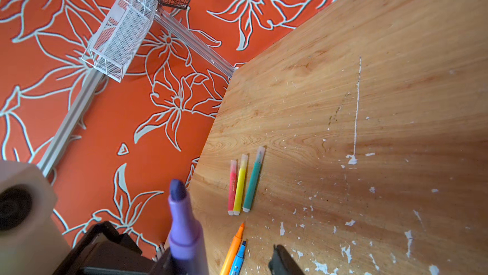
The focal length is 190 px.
- distance gripper fingertips→the orange pen?
- 29.9 cm
